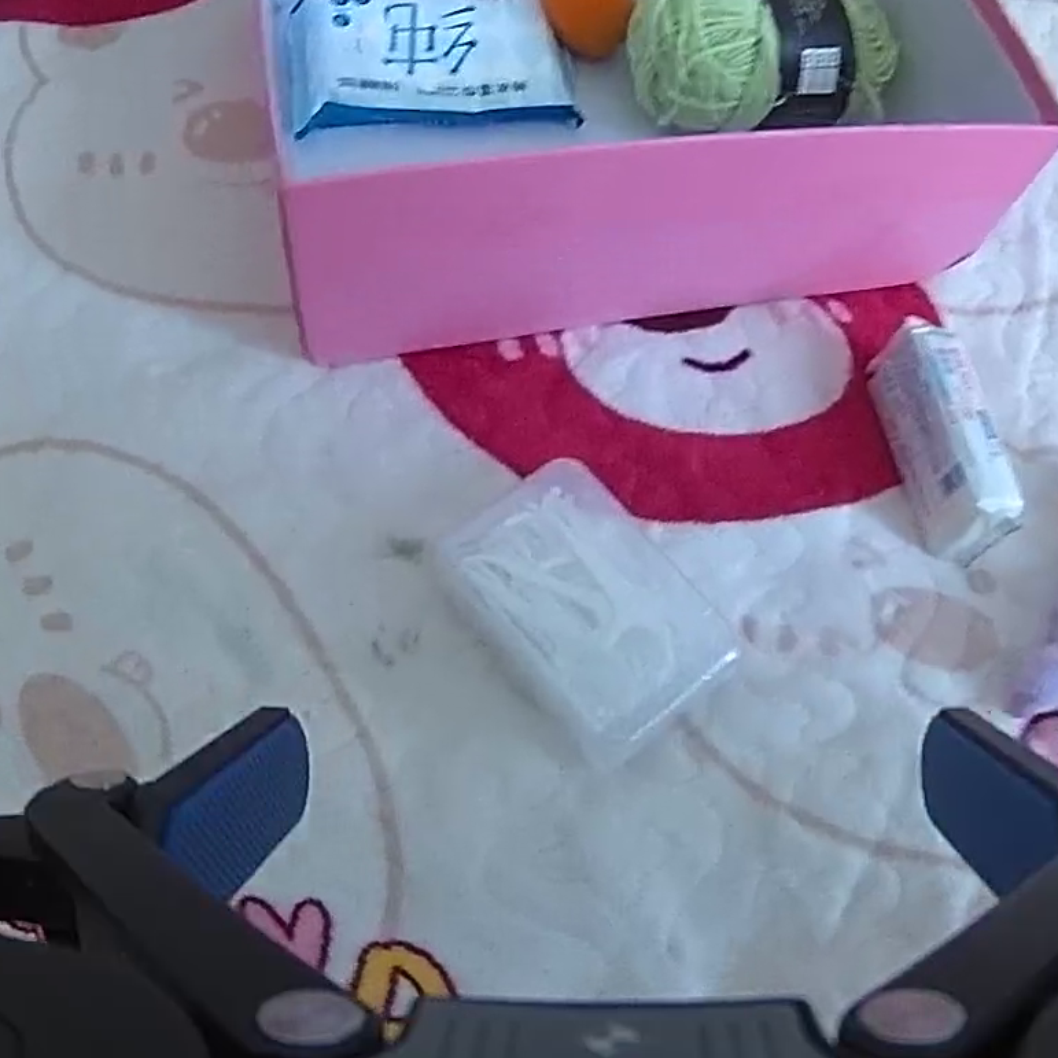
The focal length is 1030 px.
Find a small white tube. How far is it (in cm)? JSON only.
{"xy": [944, 438], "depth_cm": 36.3}
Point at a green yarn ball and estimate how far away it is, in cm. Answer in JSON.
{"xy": [767, 45], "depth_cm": 38.4}
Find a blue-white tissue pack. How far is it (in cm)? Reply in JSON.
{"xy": [423, 62], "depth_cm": 41.0}
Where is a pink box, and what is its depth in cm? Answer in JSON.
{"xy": [663, 240], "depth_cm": 34.7}
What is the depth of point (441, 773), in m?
0.310
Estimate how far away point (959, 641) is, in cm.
36.0
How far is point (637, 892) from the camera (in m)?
0.303
